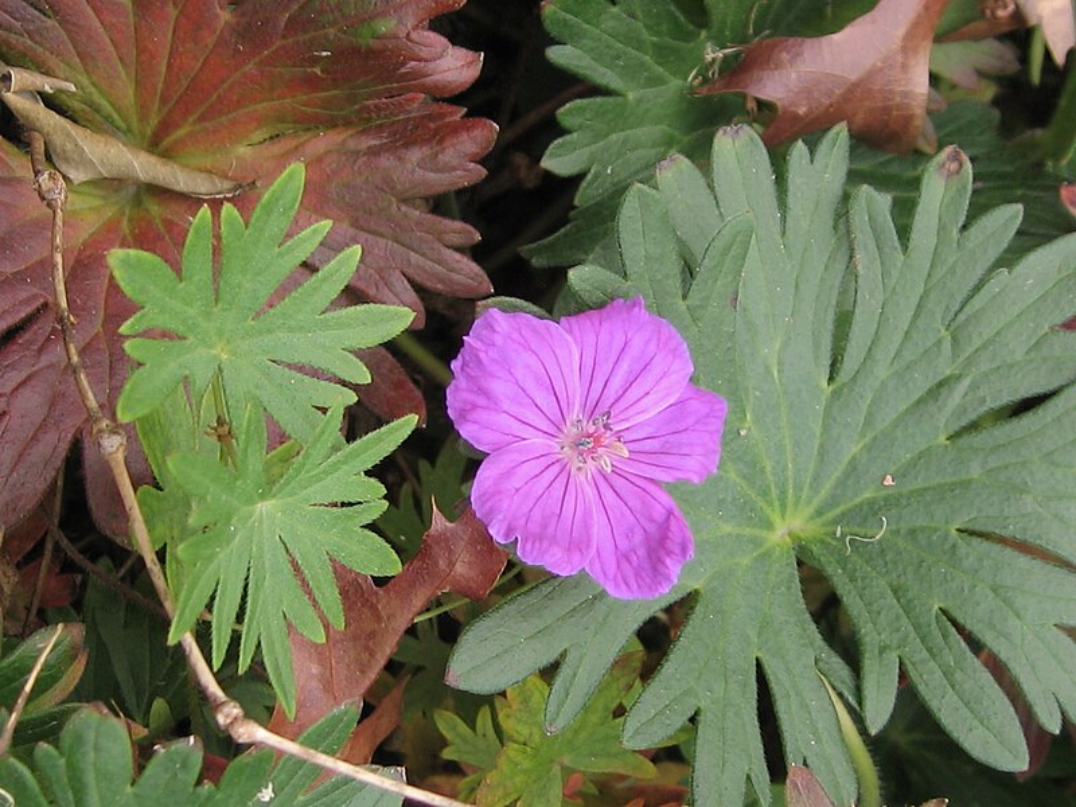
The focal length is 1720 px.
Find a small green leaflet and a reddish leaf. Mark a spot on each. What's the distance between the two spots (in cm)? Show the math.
Small green leaflet: at (279, 537), depth ≈ 19.2 cm
Reddish leaf: at (385, 616), depth ≈ 22.1 cm
Difference in the image plane ≈ 1.6 cm
Depth difference = 22.1 - 19.2 = 2.9 cm
Total distance = √(difference in the image plane² + depth difference²) = √(1.6² + 2.9²) = 3.3 cm
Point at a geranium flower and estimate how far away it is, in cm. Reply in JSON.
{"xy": [585, 441], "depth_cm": 21.0}
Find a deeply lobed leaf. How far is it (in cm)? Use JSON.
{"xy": [241, 323], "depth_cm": 19.0}
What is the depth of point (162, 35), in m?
0.217
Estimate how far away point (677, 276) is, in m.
0.215
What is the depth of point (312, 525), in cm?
19.3
